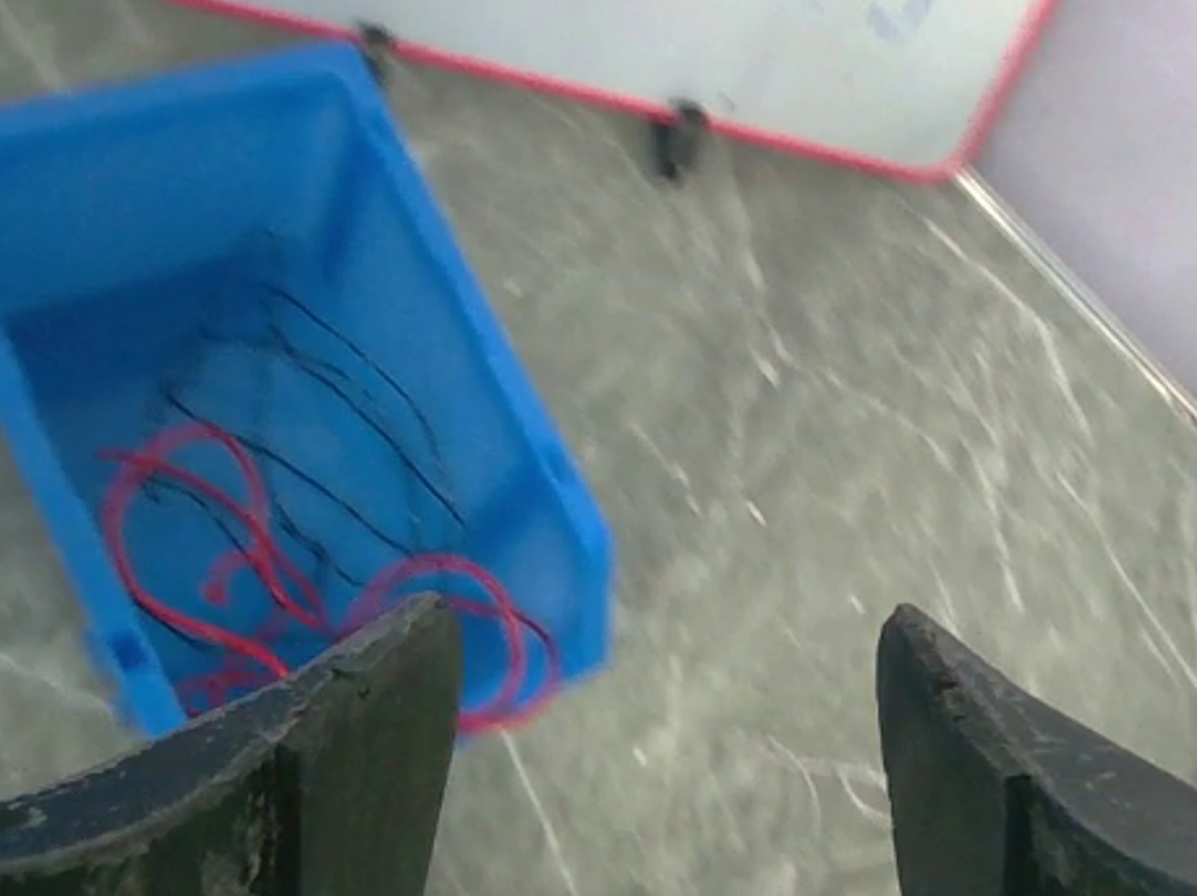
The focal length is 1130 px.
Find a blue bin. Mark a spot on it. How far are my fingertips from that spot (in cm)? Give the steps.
Where the fingertips would meet: pixel (667, 617), depth ≈ 14.9 cm
Blue bin: pixel (173, 236), depth ≈ 42.8 cm
Ahead = object depth - fingertip depth = 42.8 - 14.9 = 27.9 cm
Right of the fingertips ≈ -20.0 cm
Down from the fingertips ≈ -11.2 cm
Straight-line distance = √(ahead² + right² + down²) = √(27.9² + (-20.0)² + (-11.2)²) = 36.1 cm
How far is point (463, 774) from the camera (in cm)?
44.6
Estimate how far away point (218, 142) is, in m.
0.39
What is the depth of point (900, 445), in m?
0.59
